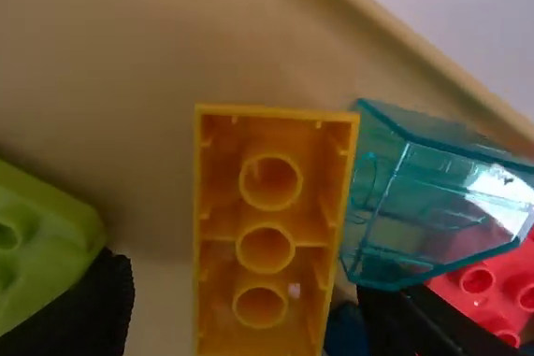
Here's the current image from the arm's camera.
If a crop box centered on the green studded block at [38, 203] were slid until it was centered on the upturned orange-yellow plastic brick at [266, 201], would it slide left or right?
right

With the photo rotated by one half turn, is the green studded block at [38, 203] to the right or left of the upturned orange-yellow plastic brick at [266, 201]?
right

